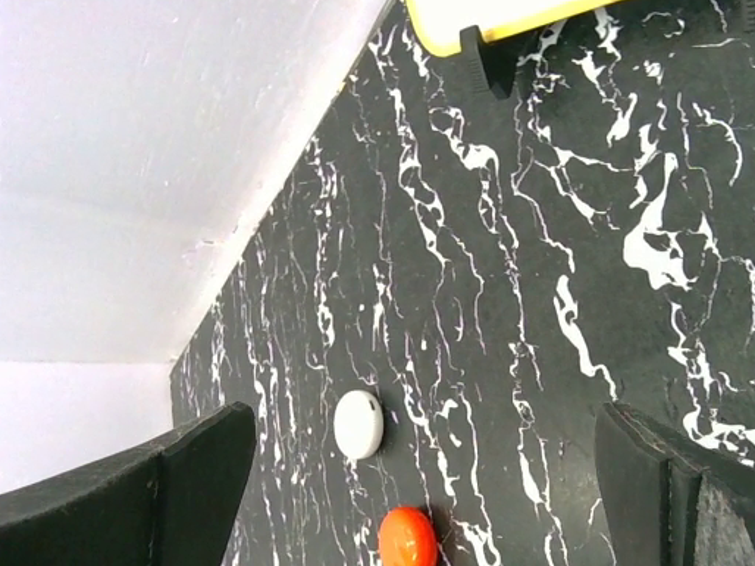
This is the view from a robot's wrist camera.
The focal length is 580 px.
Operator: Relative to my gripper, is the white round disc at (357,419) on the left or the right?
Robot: left
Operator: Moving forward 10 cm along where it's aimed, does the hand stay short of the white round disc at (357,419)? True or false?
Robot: true
